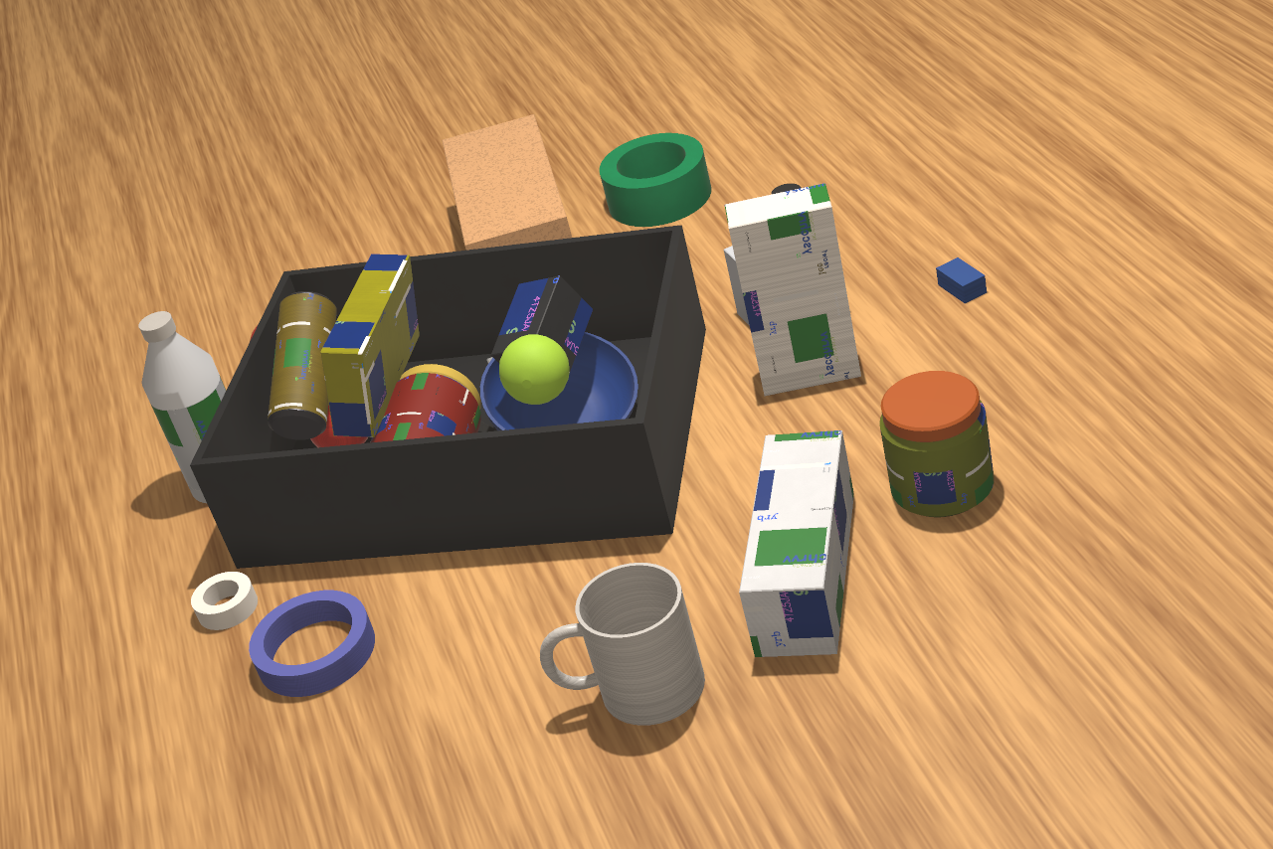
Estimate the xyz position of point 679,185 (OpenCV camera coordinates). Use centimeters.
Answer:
(4.6, -25.2, 197.3)

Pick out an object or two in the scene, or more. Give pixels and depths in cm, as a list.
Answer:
- box [370,345]: 160.8 cm

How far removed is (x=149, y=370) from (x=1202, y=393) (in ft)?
3.030

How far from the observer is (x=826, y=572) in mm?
1411

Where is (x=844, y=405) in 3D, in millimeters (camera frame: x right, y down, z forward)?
(186, -17, 1677)

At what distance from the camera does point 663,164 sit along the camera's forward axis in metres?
2.055

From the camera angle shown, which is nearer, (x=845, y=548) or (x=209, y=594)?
(x=845, y=548)

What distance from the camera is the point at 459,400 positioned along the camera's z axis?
1.676 m

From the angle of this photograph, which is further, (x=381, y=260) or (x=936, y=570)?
(x=381, y=260)

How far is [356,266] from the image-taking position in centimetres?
181.6

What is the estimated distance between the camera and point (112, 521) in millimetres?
1775

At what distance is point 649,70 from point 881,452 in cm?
84.0

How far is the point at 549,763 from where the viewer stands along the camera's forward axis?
1406mm

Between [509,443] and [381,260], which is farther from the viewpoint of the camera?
[381,260]

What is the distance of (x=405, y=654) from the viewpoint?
153.7 centimetres

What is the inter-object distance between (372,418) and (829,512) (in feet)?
1.380

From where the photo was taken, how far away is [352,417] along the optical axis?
162.2 cm

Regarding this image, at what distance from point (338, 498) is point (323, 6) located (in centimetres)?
126.5
